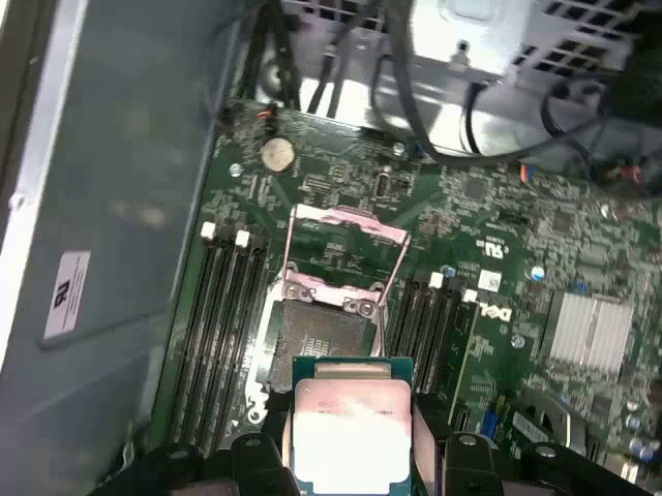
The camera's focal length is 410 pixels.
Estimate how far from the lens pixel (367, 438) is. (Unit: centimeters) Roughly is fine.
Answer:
It's about 15 cm away.
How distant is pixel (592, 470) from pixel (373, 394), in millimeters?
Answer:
Around 67 mm.
